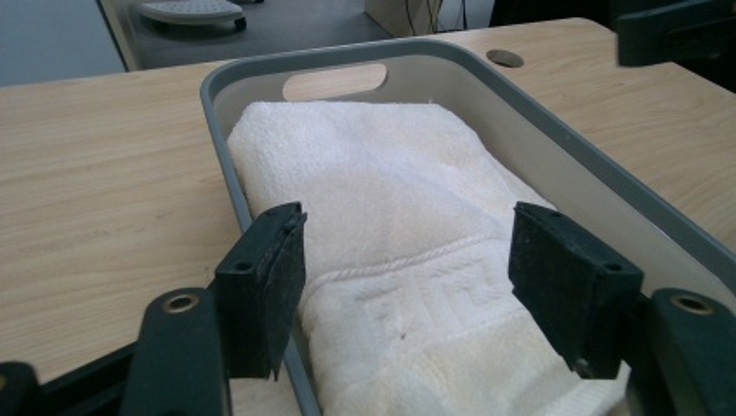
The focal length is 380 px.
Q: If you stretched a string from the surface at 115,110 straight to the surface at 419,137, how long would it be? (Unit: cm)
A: 28.1
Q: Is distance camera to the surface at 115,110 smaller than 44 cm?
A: yes
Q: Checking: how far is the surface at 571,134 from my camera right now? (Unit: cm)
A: 22.1
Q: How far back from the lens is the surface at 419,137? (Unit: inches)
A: 9.7
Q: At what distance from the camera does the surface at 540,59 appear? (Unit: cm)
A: 49.3
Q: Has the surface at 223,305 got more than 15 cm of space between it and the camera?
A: no
